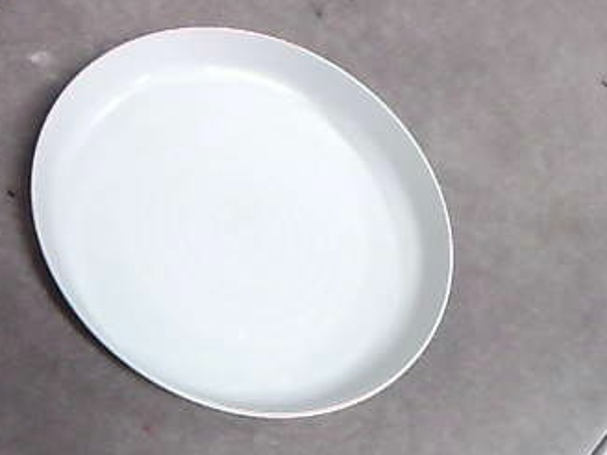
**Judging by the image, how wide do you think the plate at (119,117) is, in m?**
0.188 metres.

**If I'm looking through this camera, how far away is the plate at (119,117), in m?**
0.366 metres.

